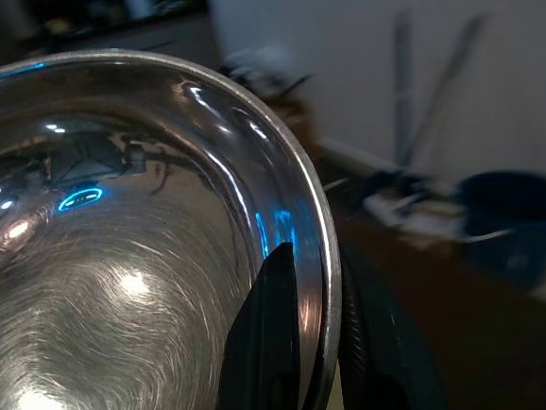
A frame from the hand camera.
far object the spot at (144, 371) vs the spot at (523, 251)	The spot at (523, 251).
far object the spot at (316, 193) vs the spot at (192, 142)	The spot at (192, 142).
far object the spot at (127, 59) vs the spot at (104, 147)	The spot at (104, 147).
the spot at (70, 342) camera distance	12.1 cm.
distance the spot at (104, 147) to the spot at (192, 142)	3.6 cm.
